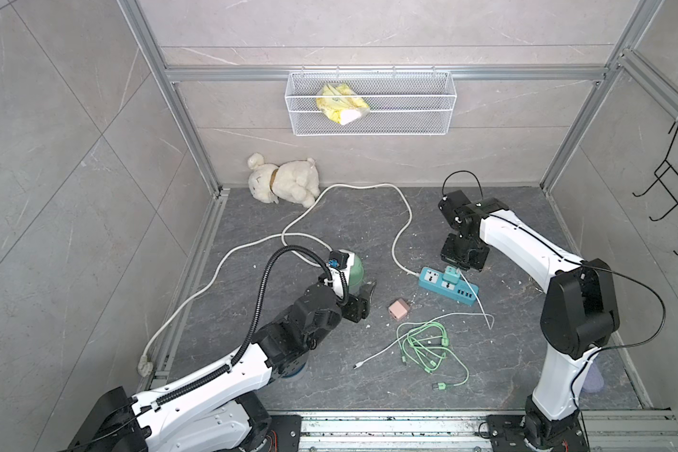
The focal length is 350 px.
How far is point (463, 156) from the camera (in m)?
1.187
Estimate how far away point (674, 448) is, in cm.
73.5
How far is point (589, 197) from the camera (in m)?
1.066
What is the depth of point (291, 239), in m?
1.082
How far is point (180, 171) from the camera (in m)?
1.059
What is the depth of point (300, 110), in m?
0.901
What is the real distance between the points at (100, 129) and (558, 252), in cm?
91.8
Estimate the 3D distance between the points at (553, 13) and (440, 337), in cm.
84.4
